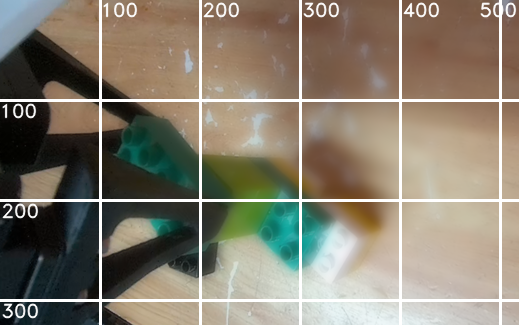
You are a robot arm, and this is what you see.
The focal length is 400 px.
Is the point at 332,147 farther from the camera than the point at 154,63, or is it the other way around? the point at 154,63
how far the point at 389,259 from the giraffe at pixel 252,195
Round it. 10 cm
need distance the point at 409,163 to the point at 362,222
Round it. 5 cm
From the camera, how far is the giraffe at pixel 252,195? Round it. 22 cm
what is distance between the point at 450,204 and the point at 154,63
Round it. 29 cm
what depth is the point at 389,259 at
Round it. 25 cm
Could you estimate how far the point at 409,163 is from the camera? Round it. 24 cm
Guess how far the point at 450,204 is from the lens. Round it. 23 cm
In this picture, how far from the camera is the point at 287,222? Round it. 23 cm
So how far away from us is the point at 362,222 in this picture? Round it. 25 cm
